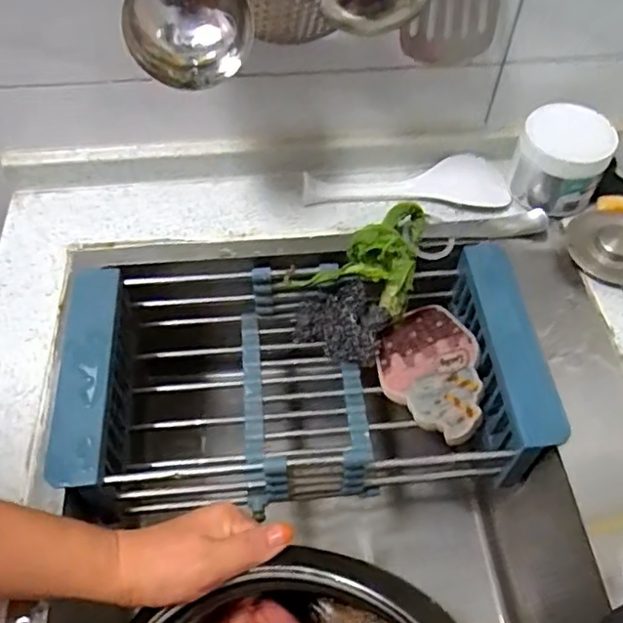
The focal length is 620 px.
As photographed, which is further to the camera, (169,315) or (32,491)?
(169,315)

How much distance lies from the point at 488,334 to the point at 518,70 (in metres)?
0.245

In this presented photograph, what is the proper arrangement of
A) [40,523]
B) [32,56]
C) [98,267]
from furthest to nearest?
[98,267]
[32,56]
[40,523]

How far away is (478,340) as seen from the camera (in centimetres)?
54.3

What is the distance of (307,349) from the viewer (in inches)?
22.89

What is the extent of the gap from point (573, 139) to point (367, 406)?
30.1 centimetres

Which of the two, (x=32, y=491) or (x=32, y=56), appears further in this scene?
(x=32, y=56)

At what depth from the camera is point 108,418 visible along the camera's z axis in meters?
0.475

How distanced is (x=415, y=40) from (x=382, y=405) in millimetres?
305

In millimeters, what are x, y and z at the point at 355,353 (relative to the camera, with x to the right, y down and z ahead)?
(40, 38, 560)

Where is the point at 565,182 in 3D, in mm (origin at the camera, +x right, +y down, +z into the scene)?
(224, -114, 542)

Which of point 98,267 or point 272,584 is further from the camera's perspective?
point 98,267

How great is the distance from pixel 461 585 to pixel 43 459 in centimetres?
44.5

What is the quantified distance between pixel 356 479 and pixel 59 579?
0.217 metres

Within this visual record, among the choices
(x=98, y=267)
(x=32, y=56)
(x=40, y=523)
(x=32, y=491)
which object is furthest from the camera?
(x=98, y=267)

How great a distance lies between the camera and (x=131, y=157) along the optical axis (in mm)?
578

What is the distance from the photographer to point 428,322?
21.84 inches

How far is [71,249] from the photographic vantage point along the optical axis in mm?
550

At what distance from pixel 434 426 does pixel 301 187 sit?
25.1 cm

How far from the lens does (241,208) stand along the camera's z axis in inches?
22.84

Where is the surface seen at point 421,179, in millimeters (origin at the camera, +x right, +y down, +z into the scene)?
(105, -127, 590)

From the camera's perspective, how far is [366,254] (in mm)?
537

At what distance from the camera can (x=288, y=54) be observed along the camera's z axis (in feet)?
1.668
